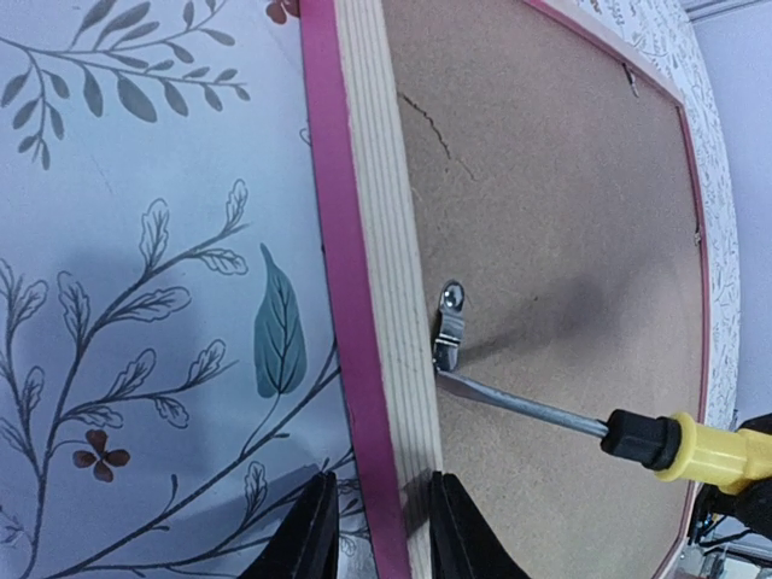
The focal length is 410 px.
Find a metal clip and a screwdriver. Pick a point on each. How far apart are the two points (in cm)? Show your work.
Metal clip: pixel (449, 338), depth ≈ 10.7 cm
Screwdriver: pixel (677, 446), depth ≈ 8.0 cm
Difference across the image ≈ 6.3 cm
Depth difference = 10.7 − 8.0 = 2.7 cm
Straight-line distance = √(difference across the image² + depth difference²) = √(6.3² + 2.7²) = 6.9 cm
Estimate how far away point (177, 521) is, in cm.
7.7
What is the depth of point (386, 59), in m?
0.089
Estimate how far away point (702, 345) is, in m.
0.267
